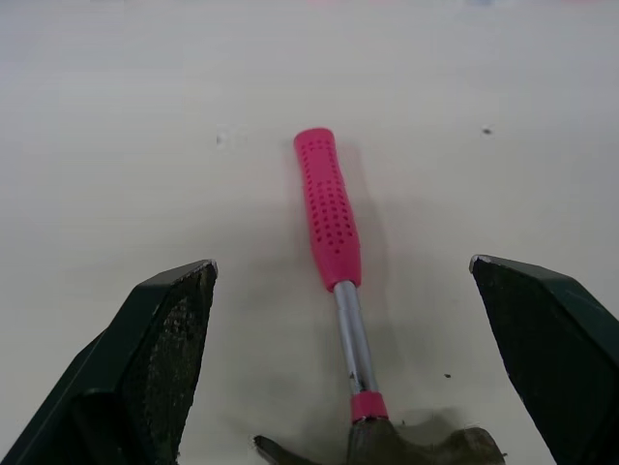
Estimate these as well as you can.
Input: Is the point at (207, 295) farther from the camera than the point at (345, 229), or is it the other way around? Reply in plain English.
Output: That would be the point at (345, 229).
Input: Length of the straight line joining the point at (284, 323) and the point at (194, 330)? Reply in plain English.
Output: ~6.0cm
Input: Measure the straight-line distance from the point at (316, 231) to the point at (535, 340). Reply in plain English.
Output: That's roughly 10.1cm.
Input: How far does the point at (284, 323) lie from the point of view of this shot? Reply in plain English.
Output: 14.2cm from the camera.
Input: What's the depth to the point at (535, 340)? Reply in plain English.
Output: Estimated at 7.5cm.
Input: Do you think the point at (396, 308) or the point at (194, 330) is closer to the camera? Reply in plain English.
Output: The point at (194, 330) is closest.
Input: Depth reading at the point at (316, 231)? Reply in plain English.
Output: Looks like 16.4cm.
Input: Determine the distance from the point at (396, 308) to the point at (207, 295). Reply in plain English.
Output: Around 7.8cm.
